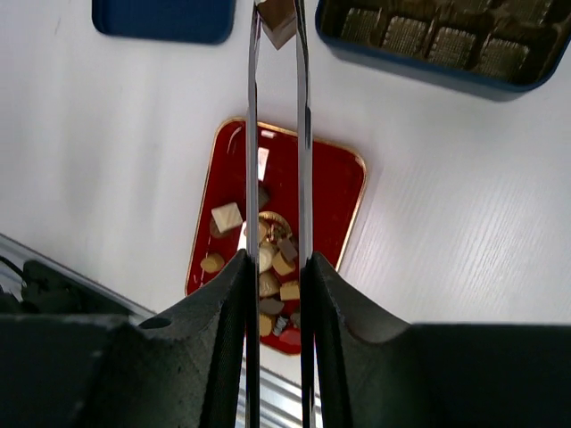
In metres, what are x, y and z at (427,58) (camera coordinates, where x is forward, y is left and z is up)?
(0.307, -0.125, 0.137)

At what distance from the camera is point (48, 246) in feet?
1.69

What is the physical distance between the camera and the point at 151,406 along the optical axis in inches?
1.57

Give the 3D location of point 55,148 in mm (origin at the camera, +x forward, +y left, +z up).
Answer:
(477, 318, 90)

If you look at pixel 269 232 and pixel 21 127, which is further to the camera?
pixel 21 127

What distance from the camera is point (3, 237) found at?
0.54 meters

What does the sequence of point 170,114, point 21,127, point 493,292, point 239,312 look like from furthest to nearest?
point 21,127 → point 170,114 → point 493,292 → point 239,312

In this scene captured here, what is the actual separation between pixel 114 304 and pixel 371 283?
0.35 meters

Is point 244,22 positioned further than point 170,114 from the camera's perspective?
No

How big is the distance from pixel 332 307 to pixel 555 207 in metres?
0.31

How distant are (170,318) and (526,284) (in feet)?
1.14

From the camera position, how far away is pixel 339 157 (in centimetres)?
34.9

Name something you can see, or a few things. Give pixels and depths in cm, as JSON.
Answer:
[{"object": "tray", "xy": [330, 187], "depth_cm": 35.9}, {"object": "dark blue grid box", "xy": [428, 71], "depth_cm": 26.6}]

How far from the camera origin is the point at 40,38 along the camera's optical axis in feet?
1.48

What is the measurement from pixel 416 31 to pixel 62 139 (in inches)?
17.84

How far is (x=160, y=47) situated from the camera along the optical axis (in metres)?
0.40

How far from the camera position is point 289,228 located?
380mm

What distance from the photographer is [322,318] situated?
7.7cm
